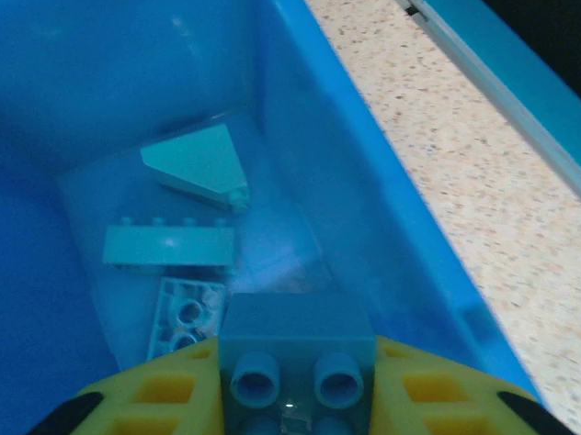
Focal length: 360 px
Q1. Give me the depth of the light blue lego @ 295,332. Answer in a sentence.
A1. The light blue lego @ 295,332 appears at a camera distance of 73mm.

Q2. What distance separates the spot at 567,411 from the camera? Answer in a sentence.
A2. The spot at 567,411 lies at roughly 199mm from the camera.

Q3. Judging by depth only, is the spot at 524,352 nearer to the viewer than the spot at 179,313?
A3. Nope.

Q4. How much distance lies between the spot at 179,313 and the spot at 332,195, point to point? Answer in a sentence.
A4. Measured in 3D, the distance from the spot at 179,313 to the spot at 332,195 is 95mm.

